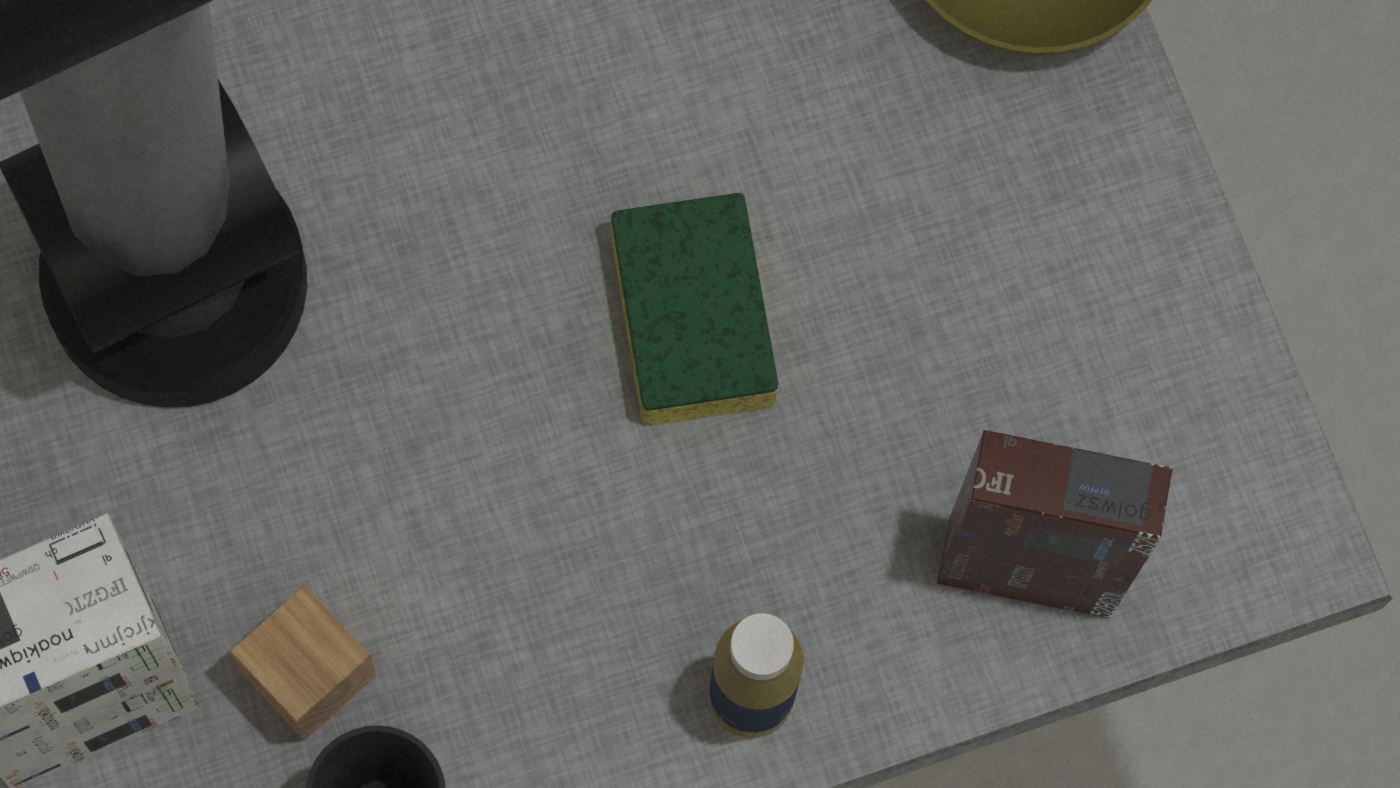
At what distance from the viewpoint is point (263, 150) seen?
72.22 inches

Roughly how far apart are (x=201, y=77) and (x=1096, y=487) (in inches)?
19.80

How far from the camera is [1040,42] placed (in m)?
1.847

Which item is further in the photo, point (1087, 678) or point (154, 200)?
point (1087, 678)

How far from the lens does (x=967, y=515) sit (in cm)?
164.1

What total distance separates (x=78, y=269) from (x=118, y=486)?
0.174 meters

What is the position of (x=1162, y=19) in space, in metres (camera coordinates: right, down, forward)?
(0.376, -0.305, 2.782)

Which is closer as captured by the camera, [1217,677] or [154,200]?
[154,200]

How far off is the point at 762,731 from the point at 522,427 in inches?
8.13

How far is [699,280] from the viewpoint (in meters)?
1.784

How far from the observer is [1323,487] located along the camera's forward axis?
1797mm

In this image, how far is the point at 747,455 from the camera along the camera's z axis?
1.793 metres

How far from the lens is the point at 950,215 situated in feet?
6.021

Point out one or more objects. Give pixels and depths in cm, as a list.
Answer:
- block [304, 662]: 170.4 cm
- bottle [755, 676]: 164.1 cm

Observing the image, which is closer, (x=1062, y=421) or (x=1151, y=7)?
(x=1062, y=421)

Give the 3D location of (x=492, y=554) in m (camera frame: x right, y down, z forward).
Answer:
(-0.108, 0.083, 1.774)

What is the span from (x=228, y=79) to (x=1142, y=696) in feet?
3.459

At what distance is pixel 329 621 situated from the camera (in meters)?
1.710
